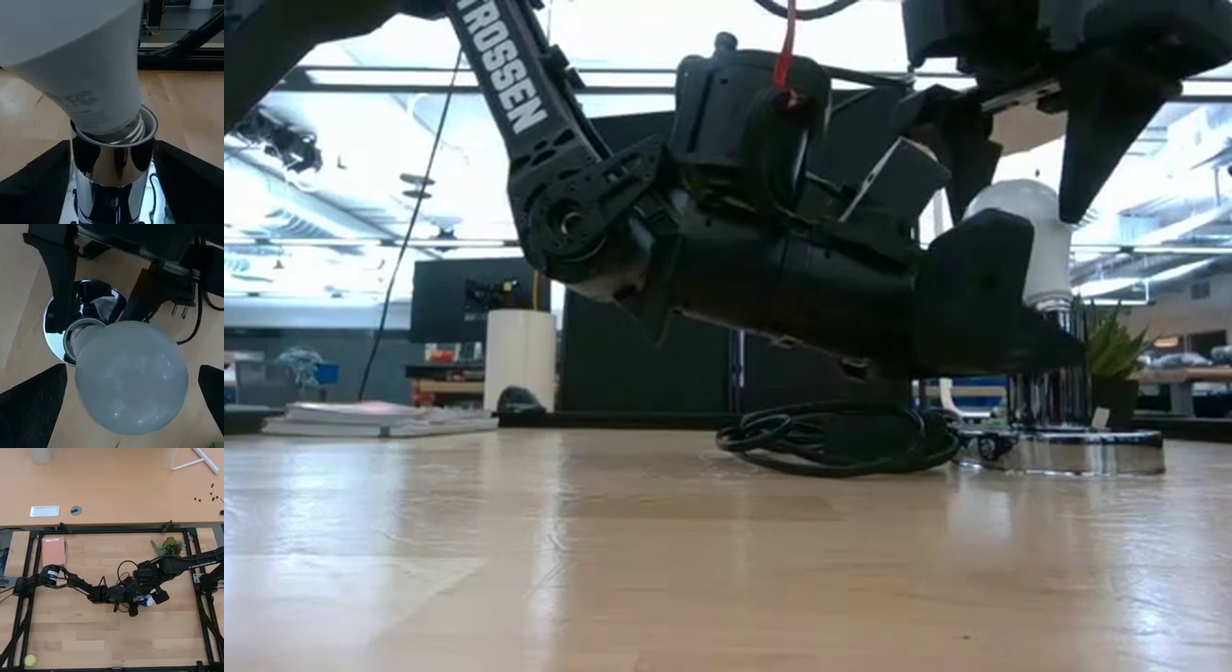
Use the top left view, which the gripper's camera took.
Prompt: What's the spacing between the jaw tips and the socket seen at (111, 163), in centimetres?
Response: 2.4

